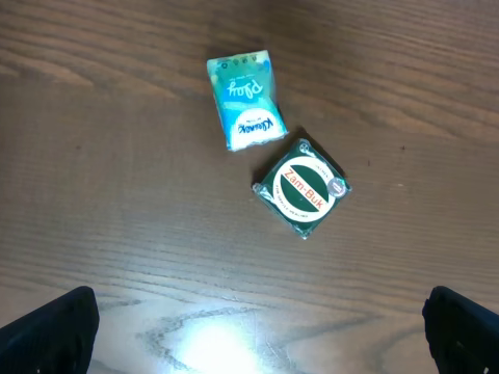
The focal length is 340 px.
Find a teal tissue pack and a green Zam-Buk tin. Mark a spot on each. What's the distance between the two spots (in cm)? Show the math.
Teal tissue pack: at (241, 77), depth ≈ 27.3 cm
Green Zam-Buk tin: at (304, 187), depth ≈ 29.1 cm
Offset across the image ≈ 10.4 cm
Depth offset = 29.1 − 27.3 = 1.8 cm
Distance = √(offset across the image² + depth offset²) = √(10.4² + 1.8²) = 10.6 cm
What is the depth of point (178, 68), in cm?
30.0
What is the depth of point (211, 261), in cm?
30.5
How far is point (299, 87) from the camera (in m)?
0.314
